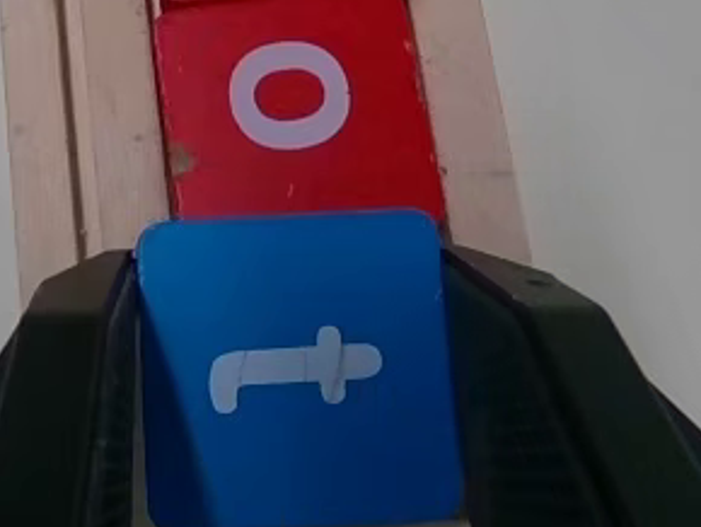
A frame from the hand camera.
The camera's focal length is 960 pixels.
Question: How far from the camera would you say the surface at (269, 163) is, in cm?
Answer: 11.3

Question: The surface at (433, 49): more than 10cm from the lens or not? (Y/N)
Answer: Y

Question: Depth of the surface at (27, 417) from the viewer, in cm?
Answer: 6.7

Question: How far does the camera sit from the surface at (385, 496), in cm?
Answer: 9.5

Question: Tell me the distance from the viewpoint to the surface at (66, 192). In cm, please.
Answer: 11.5

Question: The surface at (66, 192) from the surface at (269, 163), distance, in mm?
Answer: 26

